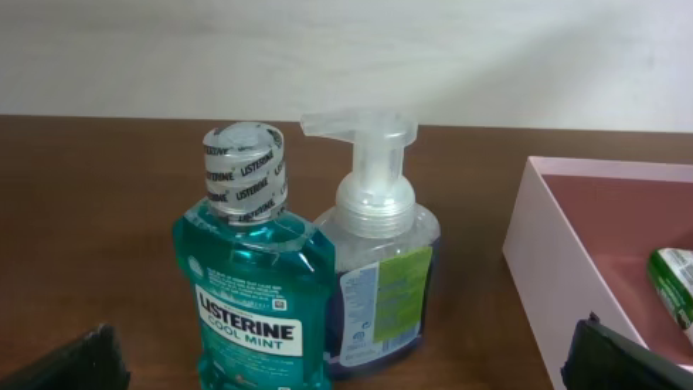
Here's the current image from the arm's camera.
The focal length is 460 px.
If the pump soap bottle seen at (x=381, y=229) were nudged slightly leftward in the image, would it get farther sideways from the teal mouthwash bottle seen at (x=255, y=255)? No
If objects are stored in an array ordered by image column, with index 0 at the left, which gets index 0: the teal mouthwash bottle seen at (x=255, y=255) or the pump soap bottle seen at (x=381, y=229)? The teal mouthwash bottle
